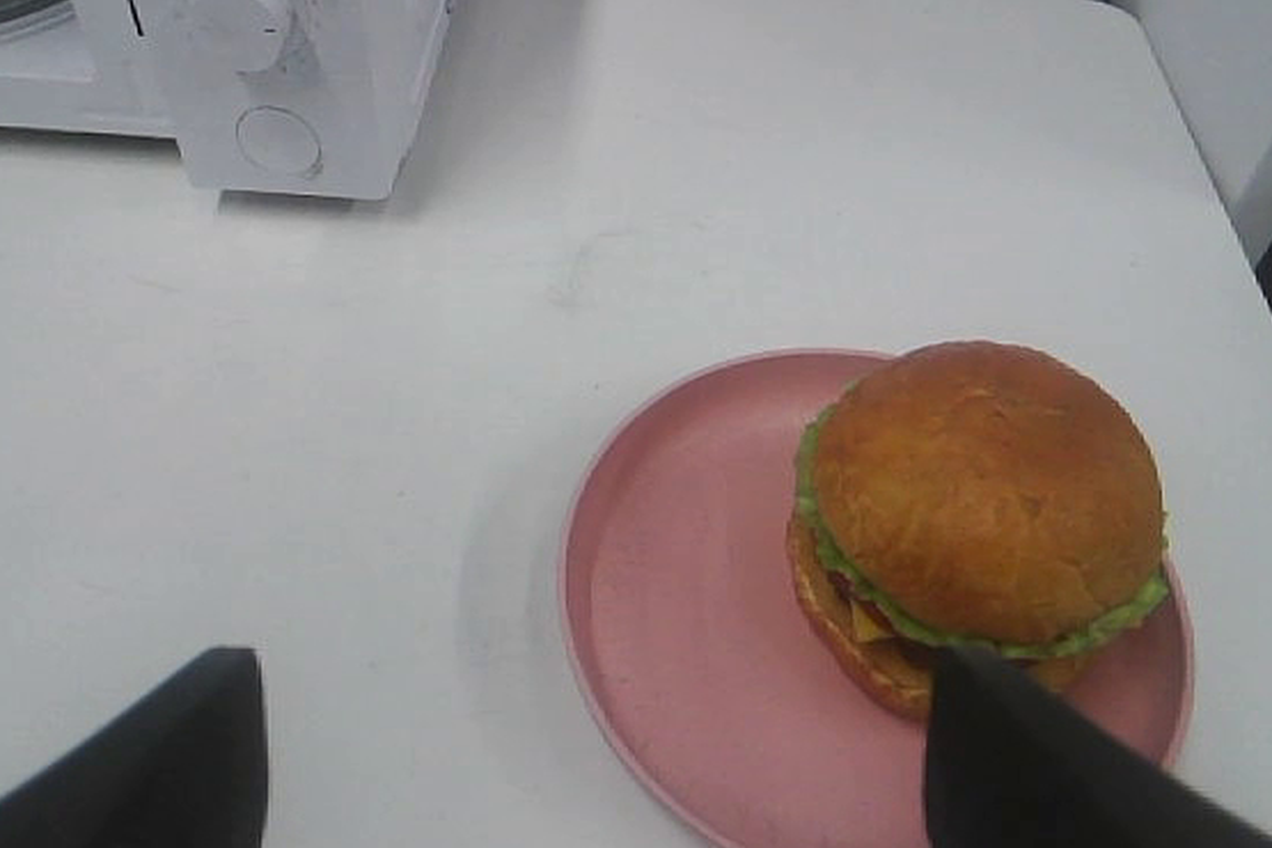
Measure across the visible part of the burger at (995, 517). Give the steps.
True size ≈ 11.8 cm
Edges: (791, 561), (1159, 482)
Size in the image = sqrt((1159 - 791)^2 + (561 - 482)^2) = 376 px
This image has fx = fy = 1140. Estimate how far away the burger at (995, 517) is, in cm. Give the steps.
Depth = focal length * true size / size in the image = 1140 * 11.8 / 376 = 35.8 cm
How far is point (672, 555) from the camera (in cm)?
41.6
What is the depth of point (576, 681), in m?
0.390
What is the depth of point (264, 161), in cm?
51.1
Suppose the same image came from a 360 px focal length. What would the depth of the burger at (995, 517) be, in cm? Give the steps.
Depth = focal length * true size / size in the image = 360 * 11.8 / 376 = 11.3 cm
